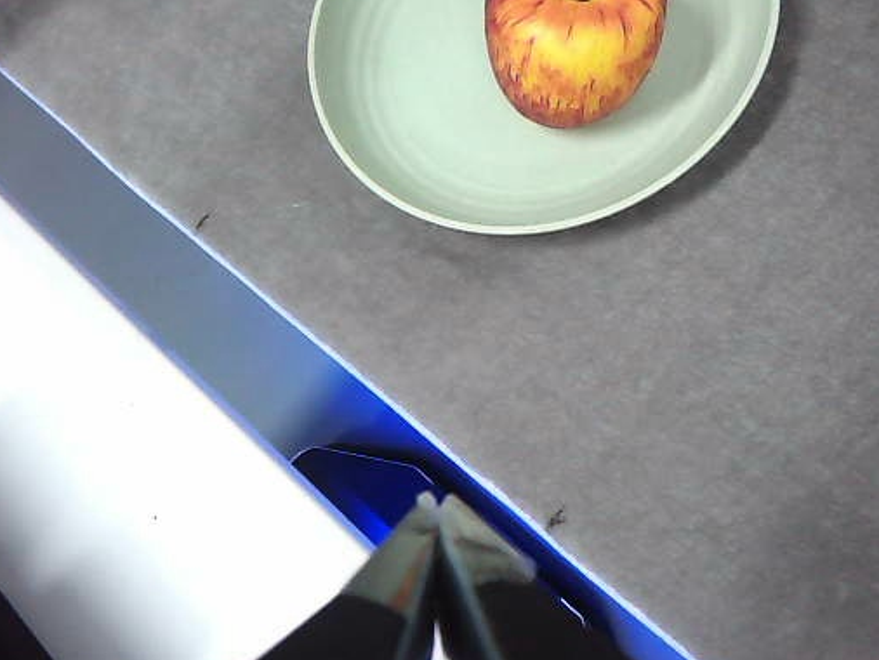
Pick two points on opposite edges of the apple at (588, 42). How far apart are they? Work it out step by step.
Physical span ~ 6.6 cm
Opposite edges: (487, 42), (660, 42)
Span in pixels = 660 - 487 = 173 px
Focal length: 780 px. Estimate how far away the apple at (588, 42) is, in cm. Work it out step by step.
Distance from the camera = focal length * physical span / span in pixels = 780 * 6.6 / 173 = 29.8 cm
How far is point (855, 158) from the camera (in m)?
0.31
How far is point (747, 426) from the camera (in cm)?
29.9
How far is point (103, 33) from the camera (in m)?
0.43
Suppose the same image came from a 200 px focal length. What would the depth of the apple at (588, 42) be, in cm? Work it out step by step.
Distance from the camera = focal length * physical span / span in pixels = 200 * 6.6 / 173 = 7.6 cm
